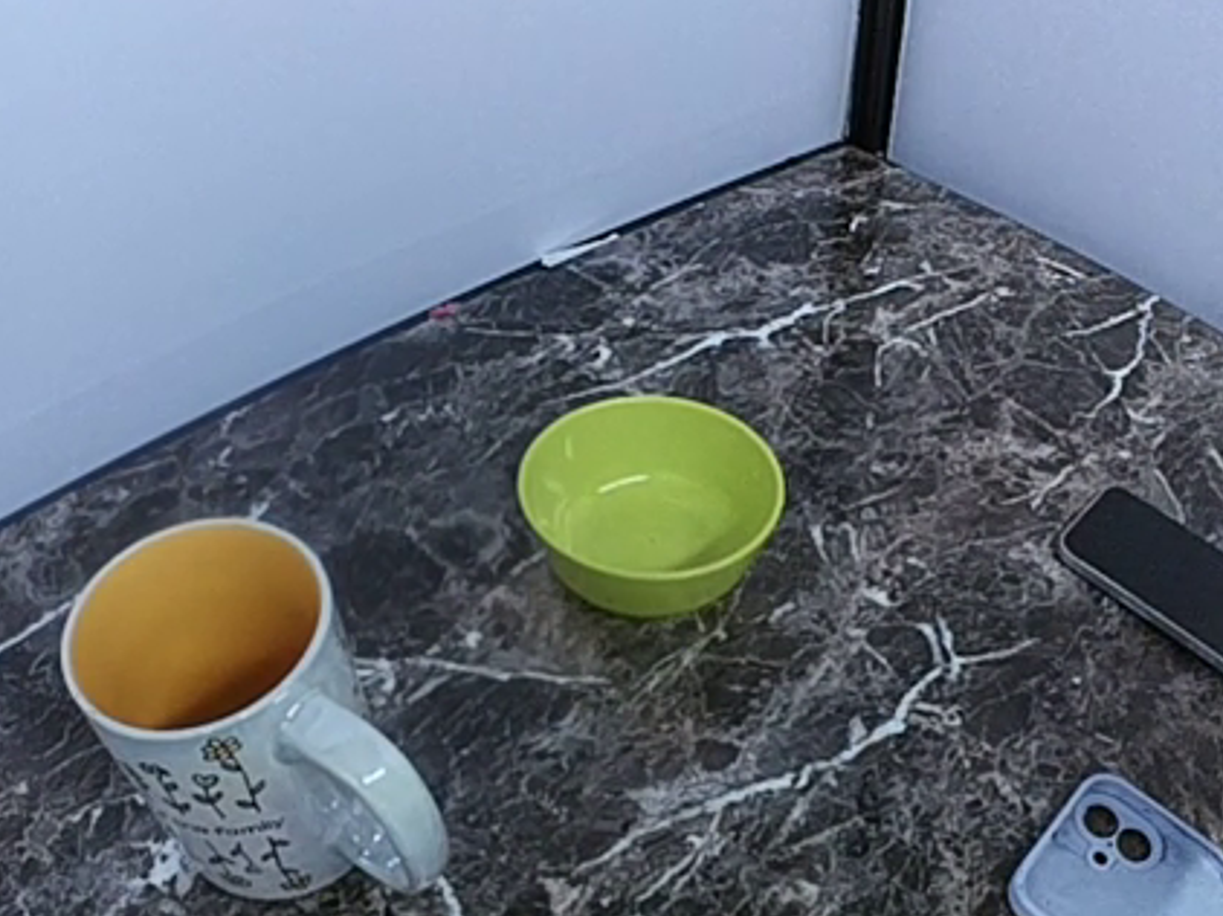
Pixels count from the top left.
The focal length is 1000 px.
Prompt: Scanning the image right to left, which of the phone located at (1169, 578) or the orange-lined mug would the arm reach last?
Response: the orange-lined mug

Prompt: If the orange-lined mug were pushed straight toward the phone, which way would it move from the camera's view, left or right?
Response: right

